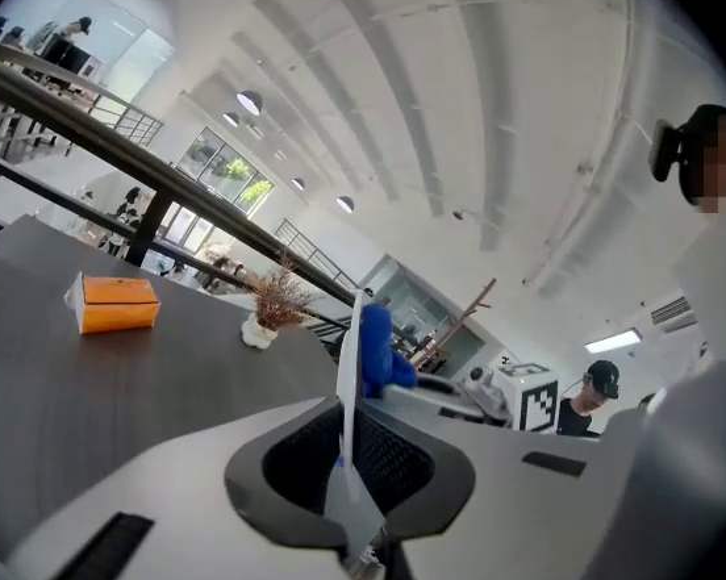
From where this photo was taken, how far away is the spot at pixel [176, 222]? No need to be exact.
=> 4.8 meters.
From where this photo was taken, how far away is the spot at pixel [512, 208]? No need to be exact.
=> 2.7 meters.
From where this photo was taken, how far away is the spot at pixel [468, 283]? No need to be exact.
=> 4.2 meters.
